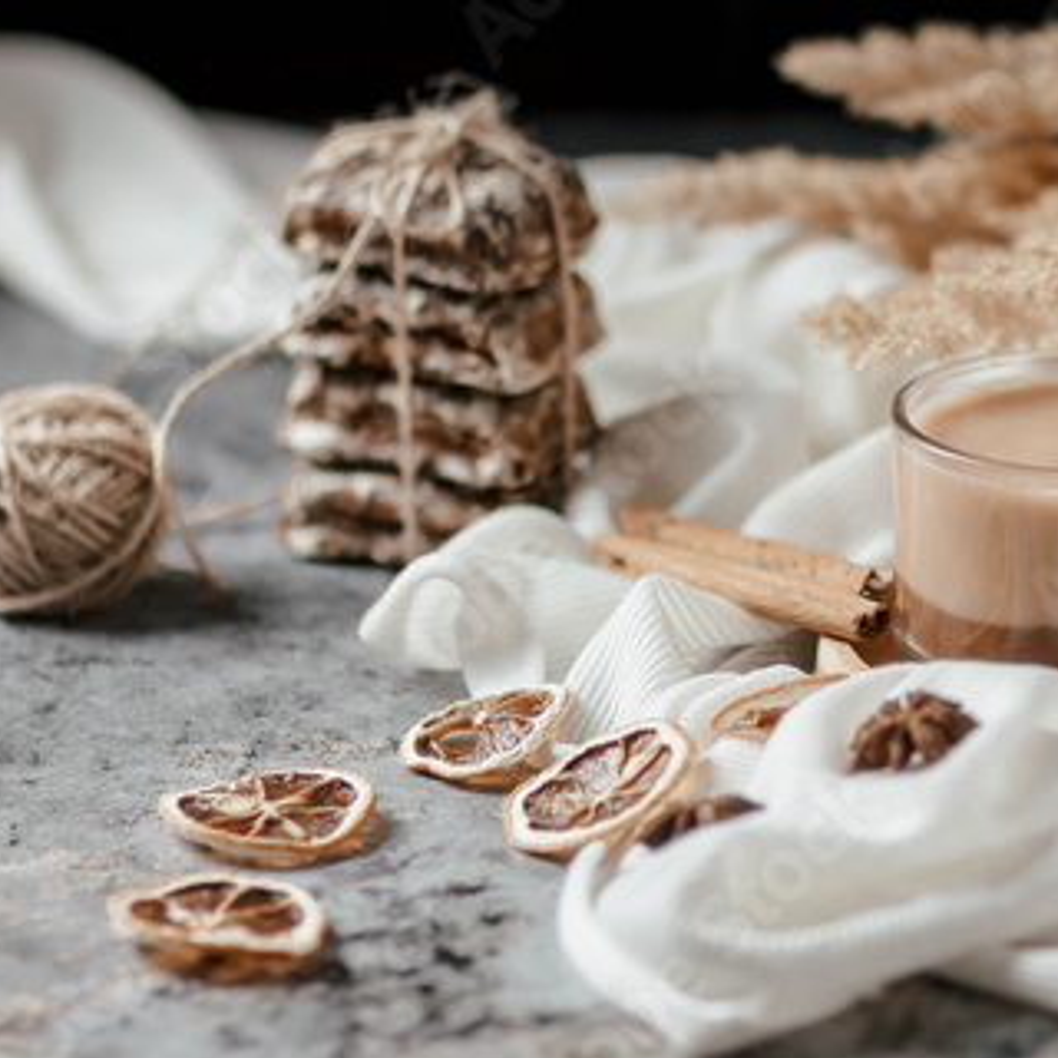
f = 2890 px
(1) will need to grip the cinnamon stick near (748,586), how wide is it
Give it in mm. Just the number.
Solution: 10
(2) In the actual world, the cinnamon stick near (748,586) is how far from the ball of twine near (54,500)? Give it in mm. Just the number.
Solution: 172
(3) Please tell me the depth of the cinnamon stick near (748,586) as seen from the camera. Give it in mm. Just the number.
Solution: 695
